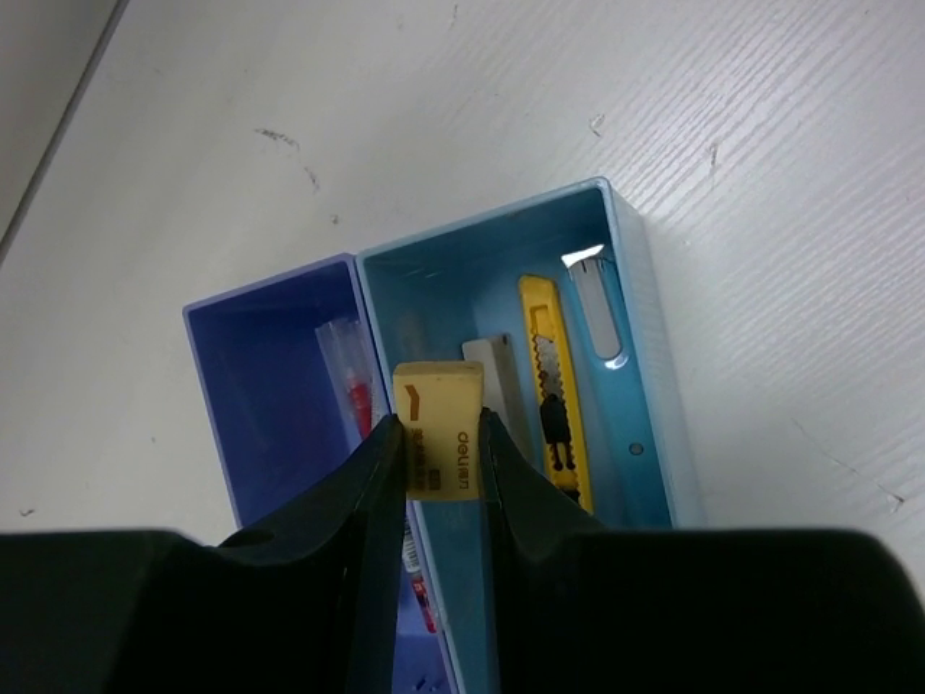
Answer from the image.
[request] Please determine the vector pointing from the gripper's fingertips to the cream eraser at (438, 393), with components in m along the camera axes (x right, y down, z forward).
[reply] (-0.001, -0.009, -0.014)
